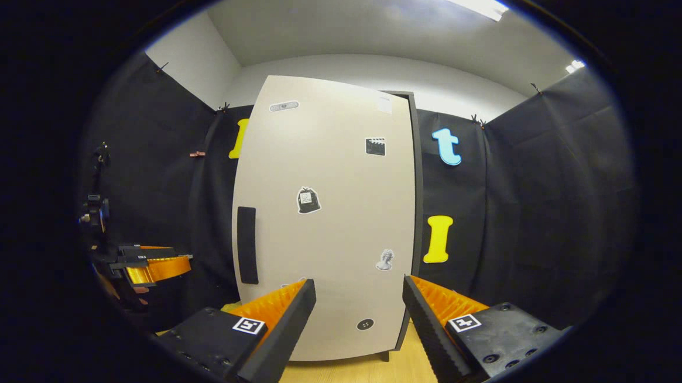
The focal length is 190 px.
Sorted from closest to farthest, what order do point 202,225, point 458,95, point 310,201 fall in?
point 310,201
point 202,225
point 458,95

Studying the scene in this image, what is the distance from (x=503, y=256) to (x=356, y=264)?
911 millimetres

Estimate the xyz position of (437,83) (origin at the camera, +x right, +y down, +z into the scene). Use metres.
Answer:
(0.875, -1.165, 1.311)

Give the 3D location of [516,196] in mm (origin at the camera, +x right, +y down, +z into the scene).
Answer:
(891, 21, 650)

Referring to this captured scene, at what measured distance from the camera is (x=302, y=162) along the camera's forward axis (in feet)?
1.041

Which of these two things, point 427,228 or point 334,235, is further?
point 427,228

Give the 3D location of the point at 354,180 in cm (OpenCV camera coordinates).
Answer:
(2.4, -2.3, 33.5)

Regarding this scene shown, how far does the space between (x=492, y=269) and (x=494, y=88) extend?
2.166 m

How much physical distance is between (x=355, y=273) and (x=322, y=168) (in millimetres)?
224

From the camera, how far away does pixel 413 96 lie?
38.8 centimetres

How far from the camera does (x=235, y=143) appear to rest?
863mm

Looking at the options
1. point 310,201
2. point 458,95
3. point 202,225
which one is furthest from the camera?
point 458,95

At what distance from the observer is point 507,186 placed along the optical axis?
717 millimetres

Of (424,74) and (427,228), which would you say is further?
(424,74)

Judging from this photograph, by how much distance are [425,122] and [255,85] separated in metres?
1.278

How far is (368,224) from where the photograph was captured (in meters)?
0.331

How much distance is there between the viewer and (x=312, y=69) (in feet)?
4.237

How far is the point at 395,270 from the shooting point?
0.332m

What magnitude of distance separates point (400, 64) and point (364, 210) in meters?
1.820

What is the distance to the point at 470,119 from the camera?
1.054 m

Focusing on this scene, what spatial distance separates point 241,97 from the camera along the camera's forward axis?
1.103 m

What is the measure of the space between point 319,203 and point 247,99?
130.0cm

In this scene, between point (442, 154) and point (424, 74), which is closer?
point (442, 154)
